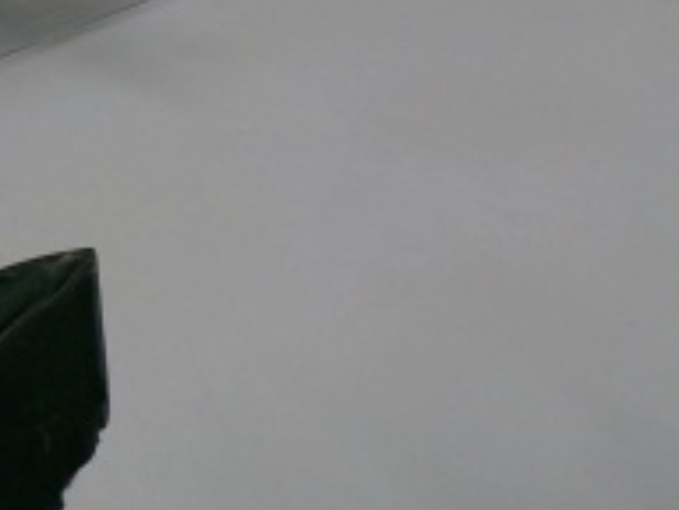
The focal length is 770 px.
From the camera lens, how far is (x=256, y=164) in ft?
1.062

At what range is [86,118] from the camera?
370mm

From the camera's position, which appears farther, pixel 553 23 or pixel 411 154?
pixel 553 23

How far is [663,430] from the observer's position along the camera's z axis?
0.200 m

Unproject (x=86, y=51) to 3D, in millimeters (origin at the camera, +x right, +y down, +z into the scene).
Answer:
(-139, -113, 432)

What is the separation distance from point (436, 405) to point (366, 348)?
0.101 ft

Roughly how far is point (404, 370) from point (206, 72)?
0.227m

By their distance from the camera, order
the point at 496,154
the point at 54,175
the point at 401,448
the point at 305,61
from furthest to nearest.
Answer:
the point at 305,61 → the point at 54,175 → the point at 496,154 → the point at 401,448

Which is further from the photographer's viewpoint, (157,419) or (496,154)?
(496,154)

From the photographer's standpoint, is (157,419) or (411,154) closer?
(157,419)

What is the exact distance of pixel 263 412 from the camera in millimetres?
223

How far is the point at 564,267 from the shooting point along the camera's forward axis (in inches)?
9.98

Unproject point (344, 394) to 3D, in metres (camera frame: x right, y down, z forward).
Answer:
(0.002, 0.040, 0.224)

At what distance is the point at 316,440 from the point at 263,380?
0.093 ft

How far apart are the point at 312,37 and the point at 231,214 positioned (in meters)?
0.160

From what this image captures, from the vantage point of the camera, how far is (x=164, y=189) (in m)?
0.317

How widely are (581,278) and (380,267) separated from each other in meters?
0.068

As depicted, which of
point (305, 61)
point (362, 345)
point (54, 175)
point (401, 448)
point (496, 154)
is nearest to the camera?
point (401, 448)

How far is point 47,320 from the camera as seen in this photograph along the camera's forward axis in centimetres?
7.5

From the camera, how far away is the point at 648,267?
248 millimetres

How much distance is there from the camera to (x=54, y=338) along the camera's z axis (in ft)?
0.248

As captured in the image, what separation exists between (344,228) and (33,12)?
259 mm

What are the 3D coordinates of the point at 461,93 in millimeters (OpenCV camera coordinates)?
(57, -75, 351)
